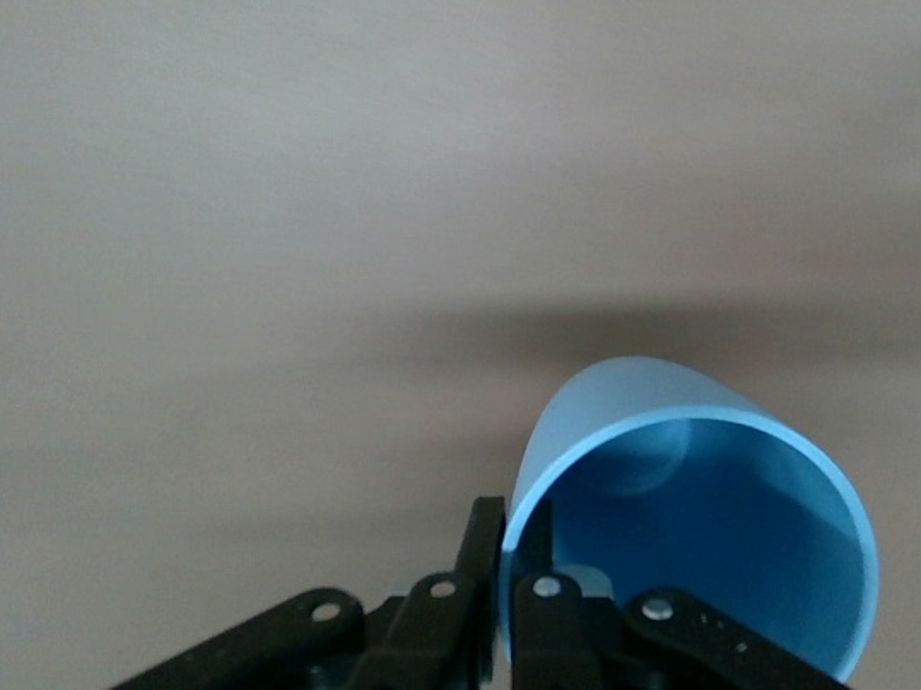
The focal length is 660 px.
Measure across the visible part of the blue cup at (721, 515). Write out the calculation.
Real size ≈ 8.0 cm
Endpoints: (513, 493), (872, 532)
Size in pixels = sqrt((872 - 513)^2 + (532 - 493)^2) = 361 px
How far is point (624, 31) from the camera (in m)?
0.305
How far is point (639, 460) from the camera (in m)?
0.256
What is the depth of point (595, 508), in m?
0.241
